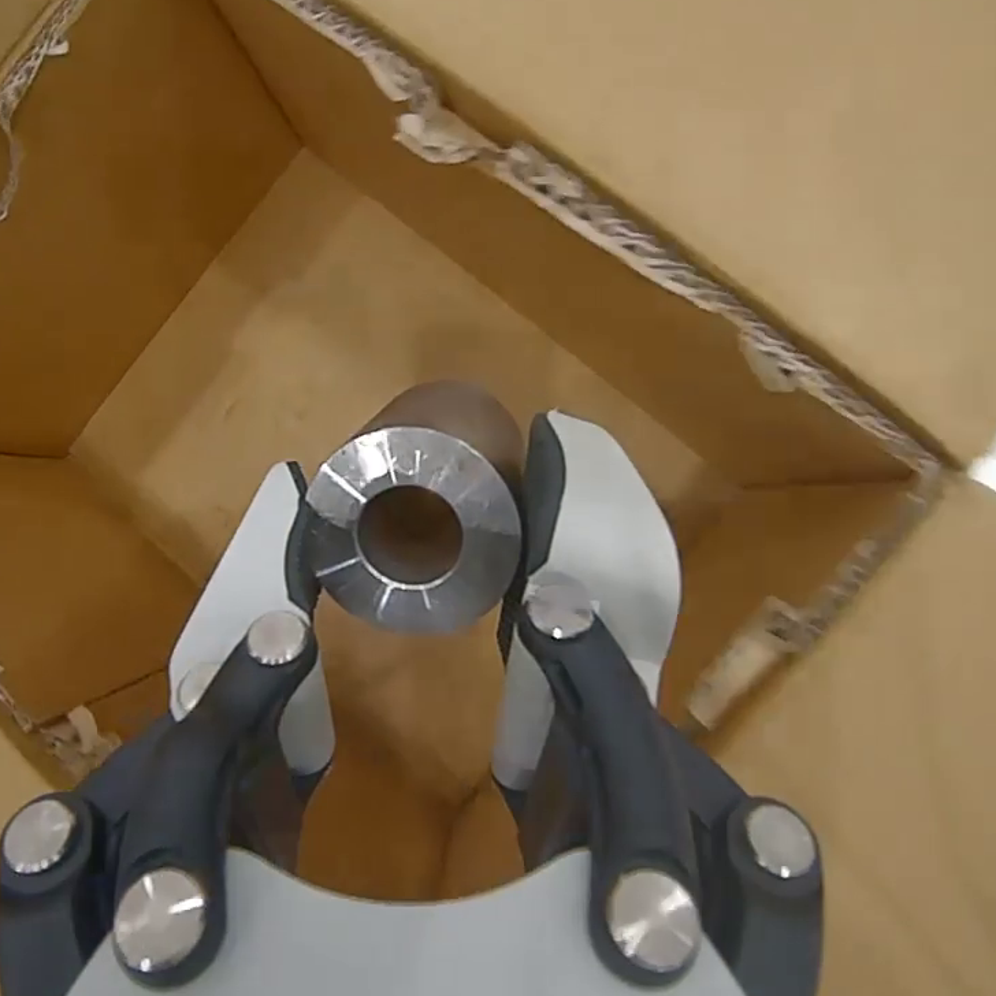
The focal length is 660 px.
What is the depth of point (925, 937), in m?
0.159
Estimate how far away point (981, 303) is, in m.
0.168
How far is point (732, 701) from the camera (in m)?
0.186
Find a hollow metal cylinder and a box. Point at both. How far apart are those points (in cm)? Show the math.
Hollow metal cylinder: pixel (412, 536), depth ≈ 11.7 cm
Box: pixel (601, 70), depth ≈ 18.7 cm
Gap across the image ≈ 13.3 cm
Depth gap = 18.7 - 11.7 = 7.0 cm
Distance = √(gap across the image² + depth gap²) = √(13.3² + 7.0²) = 15.0 cm
